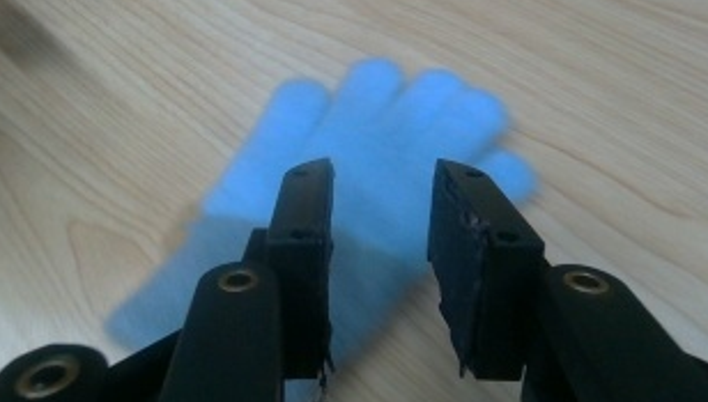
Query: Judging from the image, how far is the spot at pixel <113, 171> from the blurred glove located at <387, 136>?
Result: ~9.5 centimetres
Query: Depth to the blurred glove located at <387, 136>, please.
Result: ~16.6 centimetres
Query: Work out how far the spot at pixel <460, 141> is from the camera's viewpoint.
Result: ~16.7 centimetres
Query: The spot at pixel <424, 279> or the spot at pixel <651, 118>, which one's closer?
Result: The spot at pixel <424, 279>
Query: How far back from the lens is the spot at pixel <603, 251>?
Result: ~15.4 centimetres
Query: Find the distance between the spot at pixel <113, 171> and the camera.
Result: ~17.0 centimetres
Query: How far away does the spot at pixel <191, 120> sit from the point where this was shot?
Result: ~17.8 centimetres
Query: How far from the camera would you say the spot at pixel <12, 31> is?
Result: ~19.9 centimetres
